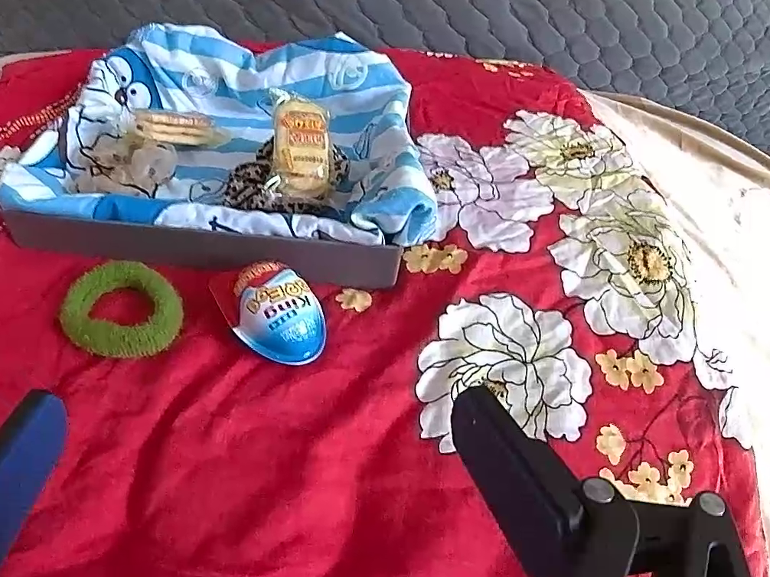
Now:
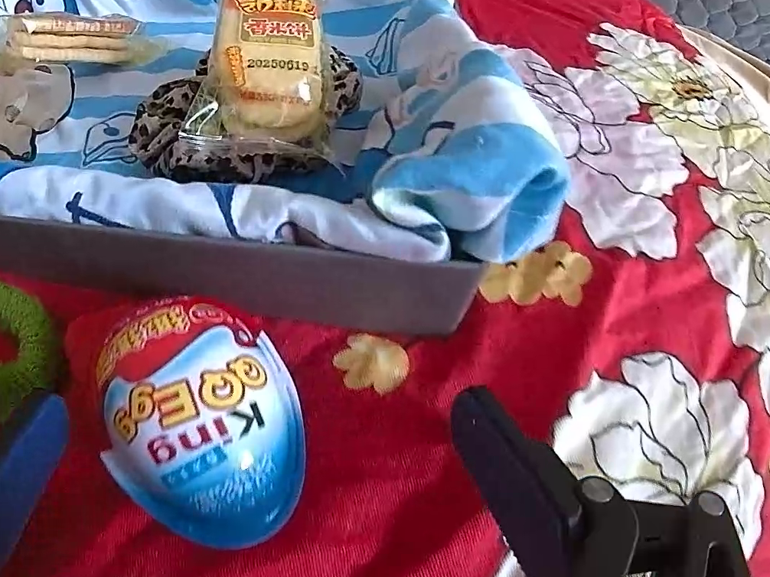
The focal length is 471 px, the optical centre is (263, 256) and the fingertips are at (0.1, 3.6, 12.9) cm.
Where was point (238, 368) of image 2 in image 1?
[299, 283]
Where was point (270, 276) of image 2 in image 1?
[309, 256]
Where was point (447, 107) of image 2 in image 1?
[386, 180]
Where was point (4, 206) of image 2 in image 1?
[168, 221]
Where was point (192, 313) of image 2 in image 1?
[278, 264]
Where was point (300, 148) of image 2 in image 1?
[317, 200]
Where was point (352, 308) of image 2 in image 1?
[344, 270]
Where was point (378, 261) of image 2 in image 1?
[354, 245]
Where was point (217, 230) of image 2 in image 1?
[286, 233]
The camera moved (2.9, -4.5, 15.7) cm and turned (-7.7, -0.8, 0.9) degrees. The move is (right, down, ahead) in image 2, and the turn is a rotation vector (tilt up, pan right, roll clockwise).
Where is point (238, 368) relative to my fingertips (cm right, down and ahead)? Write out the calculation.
Same point in image 1: (299, 283)
Lens distortion: small
Corrected for the turn = (299, 283) rotated by (7.7, 0.8, -0.9) degrees = (306, 219)
Parallax in y = 219 - 368 = -149 px
Pixels from centre = 219 - 256 = -37 px
Depth = (focal length * move down - pixels from centre * move ahead) / parallax = (471 * (-4.5) - (-37) * 15.7) / (-149) = (-2119.5 - (-580.9)) / (-149) = -1538.6 / (-149) = 10.3 cm
Right of the camera = (x - centre x) * depth / focal length = (238 - 263) * 10.3 / 471 = -0.5 cm
Down from the camera = (y - centre y) * depth / focal length = (368 - 256) * 10.3 / 471 = 2.4 cm
Offset = (right, down, depth) - fingertips = (-0.5, 2.4, 10.3) - (0.1, 3.6, 12.9) = (-0.6, -1.2, -2.6) cm
Would closing now pinch that exact spot? maybe
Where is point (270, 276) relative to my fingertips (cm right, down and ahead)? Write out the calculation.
Same point in image 1: (309, 256)
Lens distortion: small
Corrected for the turn = (309, 256) rotated by (7.7, 0.8, -0.9) degrees = (316, 191)
Parallax in y = 191 - 276 = -85 px
Pixels from centre = 191 - 256 = -65 px
Depth = (focal length * move down - pixels from centre * move ahead) / parallax = (471 * (-4.5) - (-65) * 15.7) / (-85) = (-2119.5 - (-1020.5)) / (-85) = -1099 / (-85) = 12.9 cm
Right of the camera = (x - centre x) * depth / focal length = (270 - 263) * 12.9 / 471 = 0.2 cm
Down from the camera = (y - centre y) * depth / focal length = (276 - 256) * 12.9 / 471 = 0.5 cm
Offset = (right, down, depth) - fingertips = (0.2, 0.5, 12.9) - (0.1, 3.6, 12.9) = (0.1, -3.1, 0.0) cm
Would closing now pinch that exact spot? no
